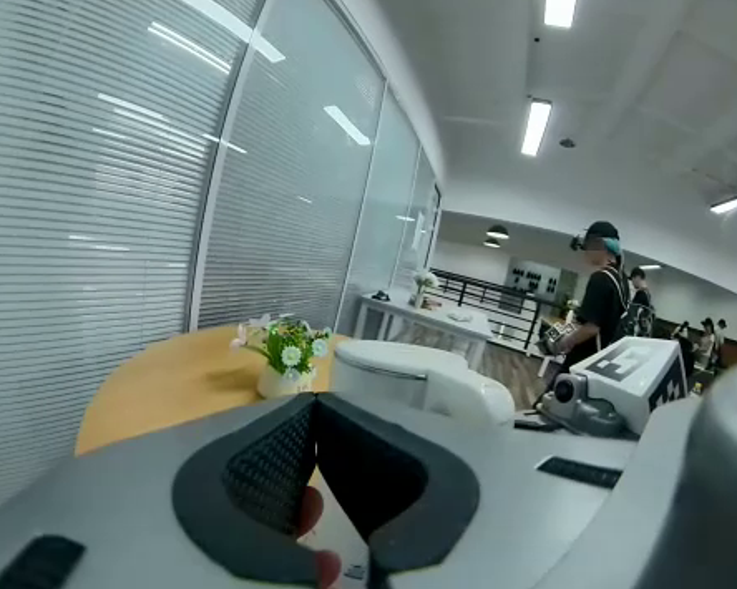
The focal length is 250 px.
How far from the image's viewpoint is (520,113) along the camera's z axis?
8.185ft

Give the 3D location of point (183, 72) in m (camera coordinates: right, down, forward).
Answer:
(-0.480, -0.625, 0.413)

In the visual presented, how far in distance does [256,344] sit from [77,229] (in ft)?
1.750

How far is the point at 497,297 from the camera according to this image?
4241mm

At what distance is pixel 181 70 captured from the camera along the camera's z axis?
0.407m

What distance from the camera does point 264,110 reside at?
0.705m

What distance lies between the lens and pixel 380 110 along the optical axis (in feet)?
4.678

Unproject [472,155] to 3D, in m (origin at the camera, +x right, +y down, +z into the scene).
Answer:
(1.655, -2.058, 3.480)

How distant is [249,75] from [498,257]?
4.530 meters

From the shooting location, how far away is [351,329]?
195.9 centimetres

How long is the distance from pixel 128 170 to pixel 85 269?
0.939 ft

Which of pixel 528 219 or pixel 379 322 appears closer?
pixel 379 322

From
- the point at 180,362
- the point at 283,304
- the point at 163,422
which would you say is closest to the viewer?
the point at 163,422

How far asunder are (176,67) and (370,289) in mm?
1880

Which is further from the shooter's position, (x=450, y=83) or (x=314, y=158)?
(x=450, y=83)

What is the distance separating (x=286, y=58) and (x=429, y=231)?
9.760 ft

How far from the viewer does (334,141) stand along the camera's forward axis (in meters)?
1.116

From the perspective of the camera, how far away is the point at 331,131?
1.071 meters

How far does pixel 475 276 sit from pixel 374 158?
3487mm

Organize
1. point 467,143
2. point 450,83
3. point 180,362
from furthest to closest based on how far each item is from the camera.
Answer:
1. point 467,143
2. point 450,83
3. point 180,362

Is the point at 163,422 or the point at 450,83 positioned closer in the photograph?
the point at 163,422

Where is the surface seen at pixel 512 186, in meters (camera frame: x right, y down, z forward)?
(2.195, -1.536, 3.439)

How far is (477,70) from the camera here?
2.003m
